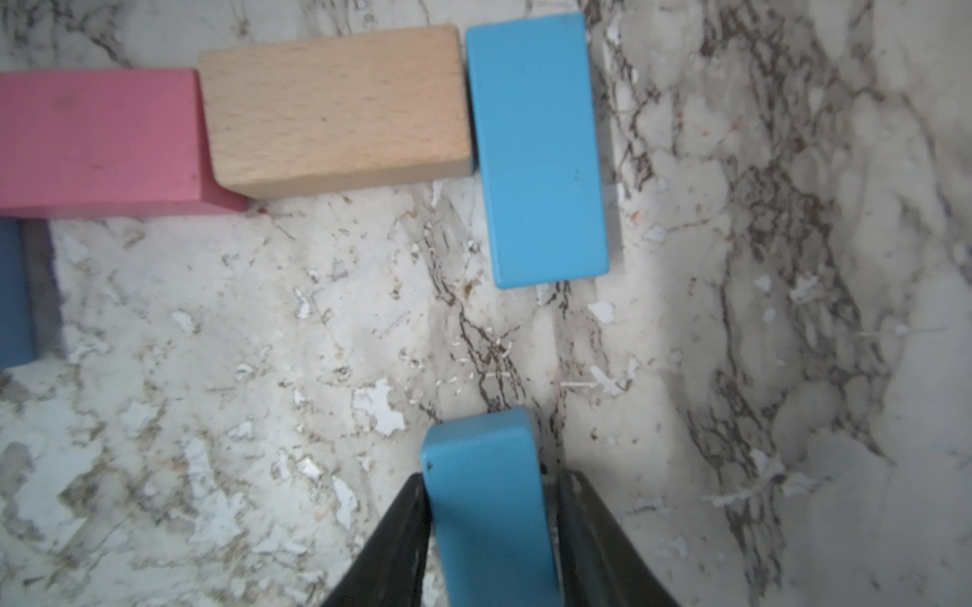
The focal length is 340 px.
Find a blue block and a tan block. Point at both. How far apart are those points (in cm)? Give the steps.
Blue block: pixel (481, 469), depth ≈ 8.4 cm
Tan block: pixel (332, 115), depth ≈ 7.9 cm
Difference across the image ≈ 8.6 cm
Depth difference = 8.4 - 7.9 = 0.5 cm
Total distance = √(difference across the image² + depth difference²) = √(8.6² + 0.5²) = 8.6 cm
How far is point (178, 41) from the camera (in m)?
0.091
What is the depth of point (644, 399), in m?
0.099
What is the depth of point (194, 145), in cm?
7.8
